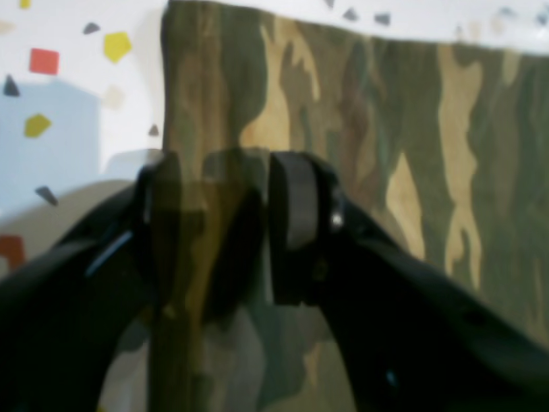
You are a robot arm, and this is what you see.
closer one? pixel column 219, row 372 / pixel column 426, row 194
pixel column 219, row 372
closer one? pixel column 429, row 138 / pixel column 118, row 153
pixel column 118, row 153
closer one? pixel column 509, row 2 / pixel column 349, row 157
pixel column 349, row 157
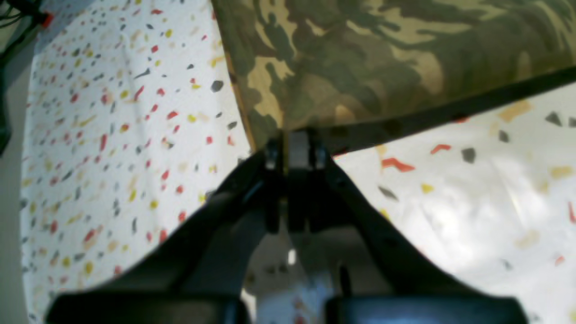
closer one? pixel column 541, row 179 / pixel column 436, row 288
pixel column 436, row 288
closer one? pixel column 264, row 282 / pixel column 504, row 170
pixel column 504, row 170
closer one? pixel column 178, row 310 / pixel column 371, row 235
pixel column 178, row 310
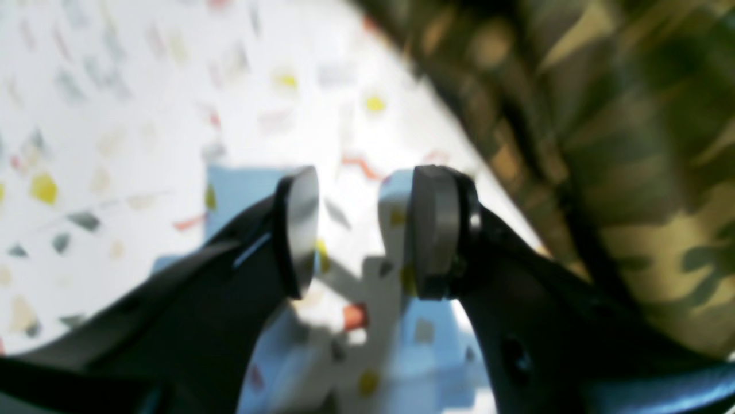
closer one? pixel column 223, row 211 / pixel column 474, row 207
pixel column 474, row 207
